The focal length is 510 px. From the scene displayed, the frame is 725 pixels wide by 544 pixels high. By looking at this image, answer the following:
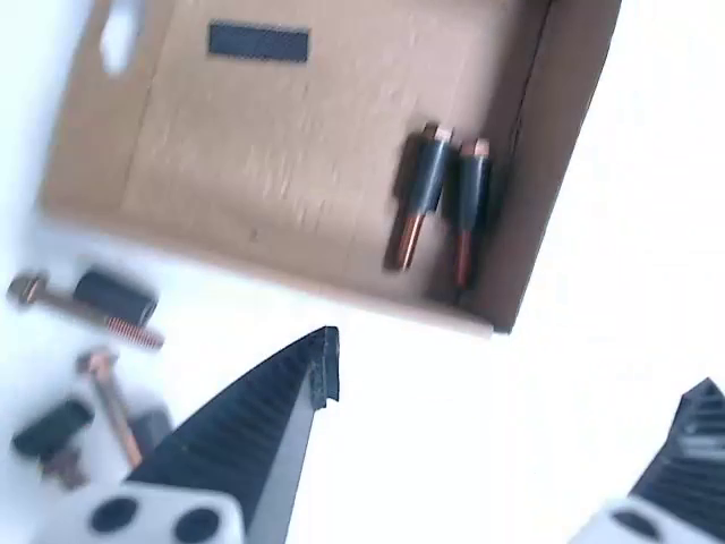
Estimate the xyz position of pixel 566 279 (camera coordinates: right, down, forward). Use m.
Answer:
(0.105, 0.004, 0.276)

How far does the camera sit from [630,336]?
281 millimetres

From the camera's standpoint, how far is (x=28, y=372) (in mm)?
258

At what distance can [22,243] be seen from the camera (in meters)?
0.254

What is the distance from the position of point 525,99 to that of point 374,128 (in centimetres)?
7.8

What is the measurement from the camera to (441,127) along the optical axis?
0.812 ft

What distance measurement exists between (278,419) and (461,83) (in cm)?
21.5

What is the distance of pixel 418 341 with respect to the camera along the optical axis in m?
0.272

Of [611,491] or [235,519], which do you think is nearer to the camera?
[235,519]

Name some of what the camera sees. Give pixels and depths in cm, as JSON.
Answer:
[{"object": "black strip", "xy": [258, 42], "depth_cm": 25.2}, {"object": "cardboard box", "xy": [532, 170], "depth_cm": 23.5}]

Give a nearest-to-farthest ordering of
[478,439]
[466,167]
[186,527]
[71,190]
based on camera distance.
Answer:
[186,527], [71,190], [466,167], [478,439]

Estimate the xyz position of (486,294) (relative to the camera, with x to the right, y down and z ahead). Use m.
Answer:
(0.055, 0.010, 0.246)

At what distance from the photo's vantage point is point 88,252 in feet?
0.843

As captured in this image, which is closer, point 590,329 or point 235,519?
point 235,519

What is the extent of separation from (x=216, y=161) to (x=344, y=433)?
6.12 inches

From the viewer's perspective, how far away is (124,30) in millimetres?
252

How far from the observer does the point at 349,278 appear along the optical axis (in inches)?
10.41

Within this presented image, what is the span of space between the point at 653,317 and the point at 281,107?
0.747 feet
